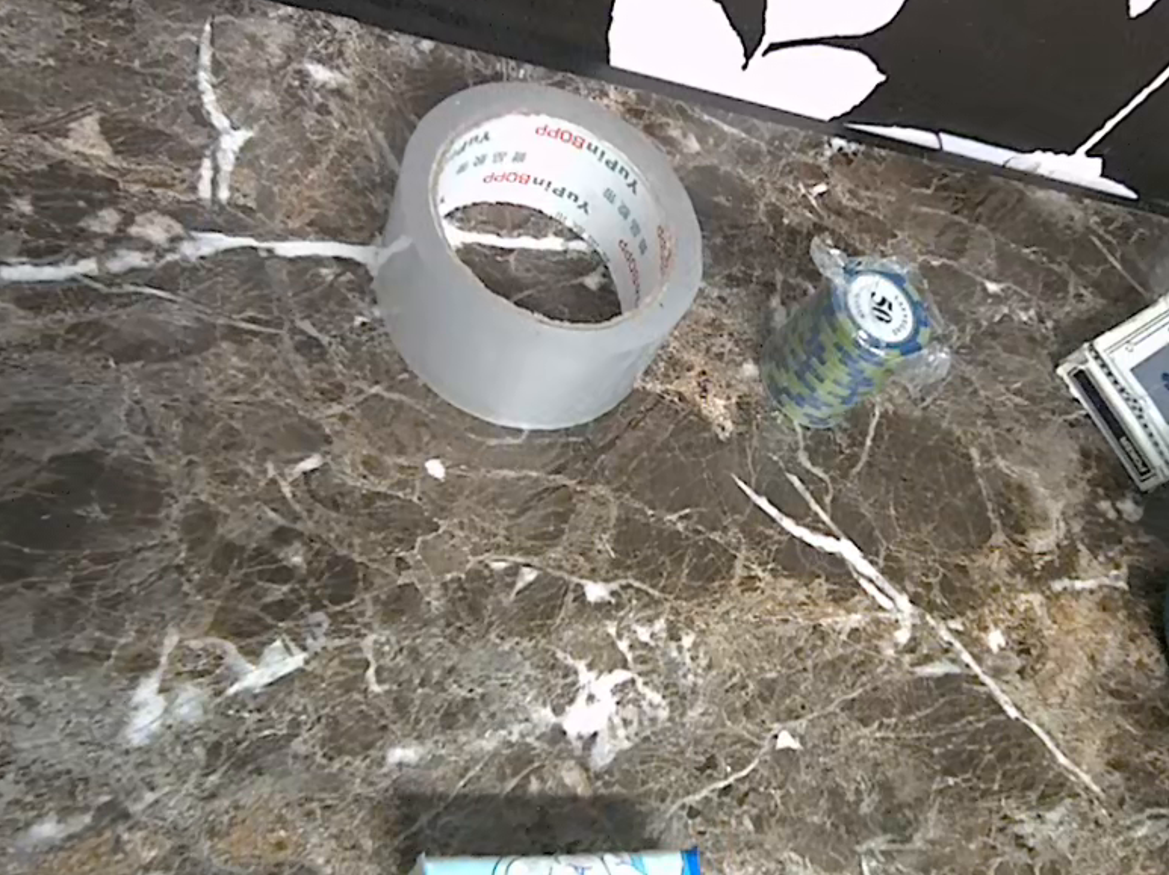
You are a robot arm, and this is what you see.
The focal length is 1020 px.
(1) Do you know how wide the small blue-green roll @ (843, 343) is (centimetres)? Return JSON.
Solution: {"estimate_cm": 3.7}
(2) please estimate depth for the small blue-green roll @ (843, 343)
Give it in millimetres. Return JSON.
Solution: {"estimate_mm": 348}
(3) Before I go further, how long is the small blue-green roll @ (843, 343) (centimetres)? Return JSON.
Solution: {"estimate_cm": 6.3}
